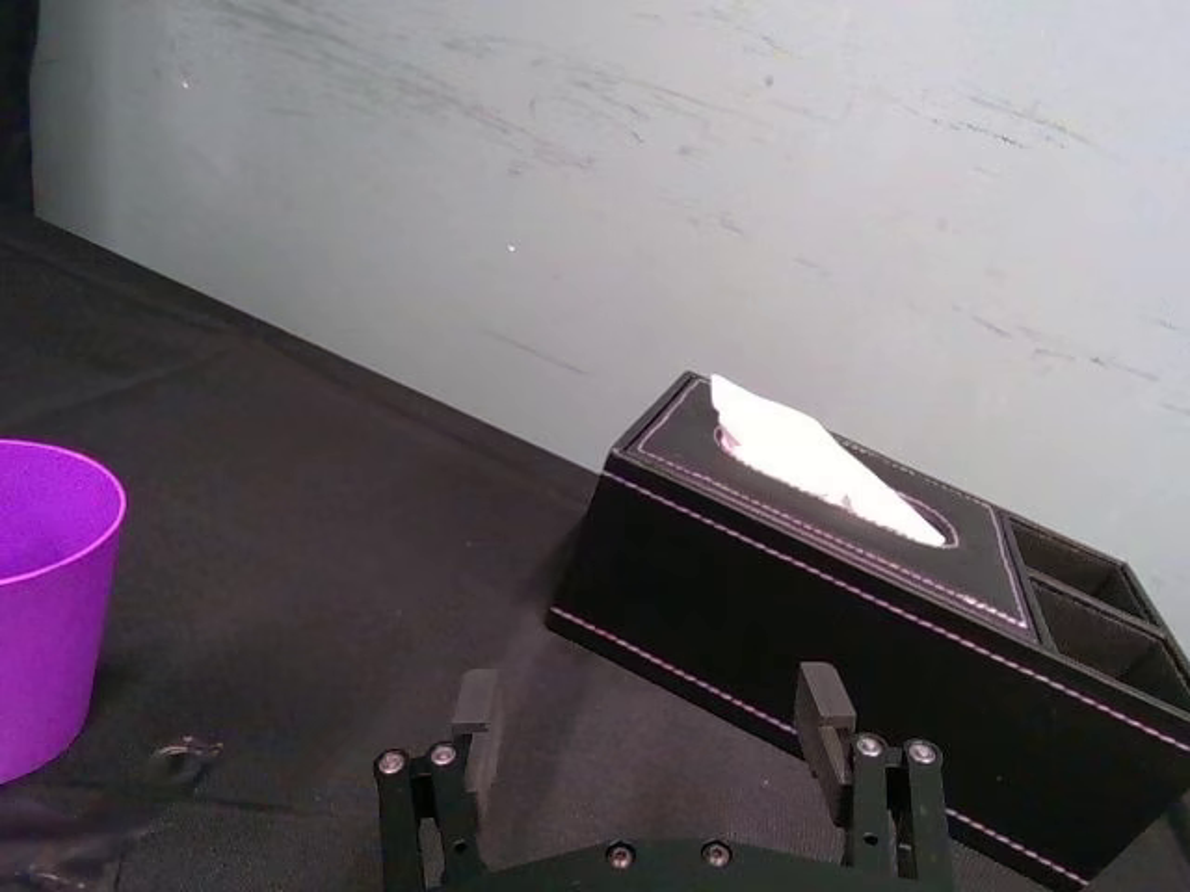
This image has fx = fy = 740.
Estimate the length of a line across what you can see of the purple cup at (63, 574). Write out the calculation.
Physical span ~ 9.0 cm
Opposite edges: (63, 448), (63, 753)
Span in pixels = 753 - 448 = 305 px
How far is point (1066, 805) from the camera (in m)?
0.27
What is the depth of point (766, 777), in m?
0.29
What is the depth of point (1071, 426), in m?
0.59
